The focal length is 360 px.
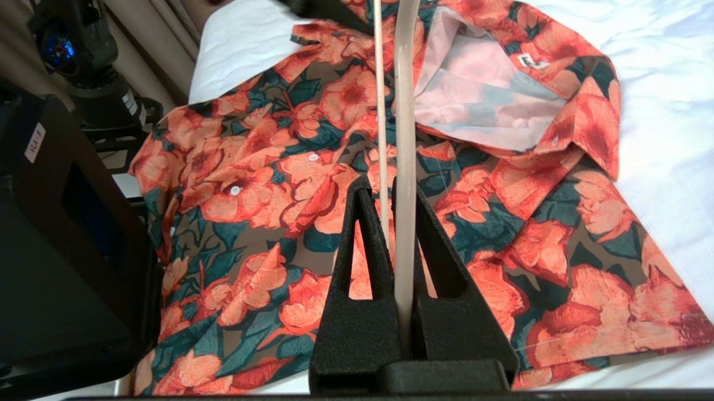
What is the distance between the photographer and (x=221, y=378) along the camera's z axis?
1.037 ft

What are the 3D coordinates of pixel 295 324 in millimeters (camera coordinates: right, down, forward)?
(-60, 115, 336)

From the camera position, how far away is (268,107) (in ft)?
1.792

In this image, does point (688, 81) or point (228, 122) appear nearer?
point (688, 81)

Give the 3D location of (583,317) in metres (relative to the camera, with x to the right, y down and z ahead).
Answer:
(0.170, 0.088, 0.271)

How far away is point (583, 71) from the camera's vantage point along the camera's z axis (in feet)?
1.242

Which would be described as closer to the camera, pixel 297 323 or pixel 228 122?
pixel 297 323

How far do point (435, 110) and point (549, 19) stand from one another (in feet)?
0.613

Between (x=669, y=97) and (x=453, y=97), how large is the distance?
8.40 inches

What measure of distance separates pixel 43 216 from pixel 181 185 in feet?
0.805

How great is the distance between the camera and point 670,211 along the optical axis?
0.977ft

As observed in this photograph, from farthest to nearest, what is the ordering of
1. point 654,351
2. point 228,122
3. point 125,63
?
point 125,63
point 228,122
point 654,351

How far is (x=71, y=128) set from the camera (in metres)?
0.350

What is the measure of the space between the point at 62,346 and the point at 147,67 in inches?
52.57

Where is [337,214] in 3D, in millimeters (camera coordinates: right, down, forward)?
(-23, 14, 394)

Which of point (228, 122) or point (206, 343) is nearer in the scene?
point (206, 343)

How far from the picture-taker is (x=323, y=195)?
390 millimetres

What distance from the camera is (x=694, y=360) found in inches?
9.48

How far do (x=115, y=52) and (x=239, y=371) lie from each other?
0.539 m

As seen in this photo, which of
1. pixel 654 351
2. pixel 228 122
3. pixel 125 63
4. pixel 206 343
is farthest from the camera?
pixel 125 63

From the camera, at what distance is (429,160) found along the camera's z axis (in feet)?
1.325

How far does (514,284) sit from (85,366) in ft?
1.456

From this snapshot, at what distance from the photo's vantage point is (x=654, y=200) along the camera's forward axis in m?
0.307
